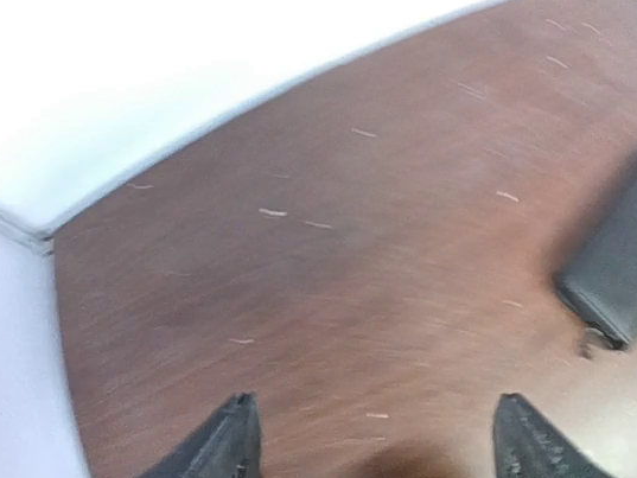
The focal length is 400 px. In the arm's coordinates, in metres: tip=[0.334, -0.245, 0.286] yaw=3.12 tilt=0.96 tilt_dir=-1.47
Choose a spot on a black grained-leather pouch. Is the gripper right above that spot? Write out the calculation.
Black grained-leather pouch: pixel (615, 281)
Going straight down, the gripper lands at: (425, 417)
Error right in the picture ≈ 0.183 m
Error up in the picture ≈ 0.102 m
Picture right, in the arm's axes = (cos(yaw), sin(yaw)) = (cos(3.12), sin(3.12)) = (-1.000, 0.022)
Picture up, in the arm's axes = (-sin(yaw), cos(yaw)) = (-0.022, -1.000)
Move = error right × picture right + error up × picture up = 0.183 × (-1.000, 0.022) + 0.102 × (-0.022, -1.000) = (-0.185, -0.098) m
Target = tip + move = (0.334, -0.245) + (-0.185, -0.098) = (0.149, -0.343) m
Distance to move = √((-0.185)² + (-0.098)²) = 0.209 m
Lined up (within 0.02 m)? 0.209 ≥ 0.02, so no
